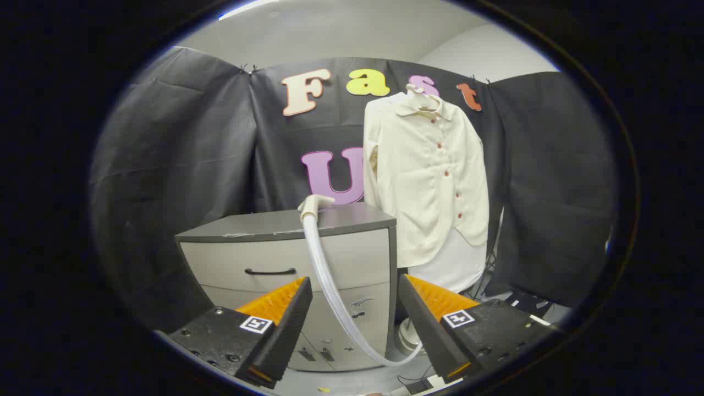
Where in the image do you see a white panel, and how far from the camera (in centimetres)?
454,266, 60 cm

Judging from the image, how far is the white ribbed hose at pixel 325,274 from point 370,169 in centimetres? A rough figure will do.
40 cm.

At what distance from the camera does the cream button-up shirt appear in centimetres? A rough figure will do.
54 cm.

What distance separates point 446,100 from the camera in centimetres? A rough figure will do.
87 cm.

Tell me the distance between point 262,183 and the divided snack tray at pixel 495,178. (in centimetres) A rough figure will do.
Divided snack tray not visible.

